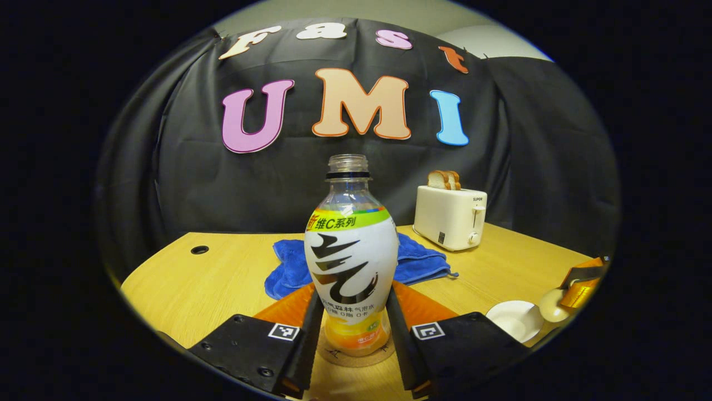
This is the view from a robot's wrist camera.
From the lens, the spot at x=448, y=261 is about 33.3 cm away.
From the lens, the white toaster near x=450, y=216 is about 37.7 cm away.
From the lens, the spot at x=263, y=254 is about 35.2 cm away.
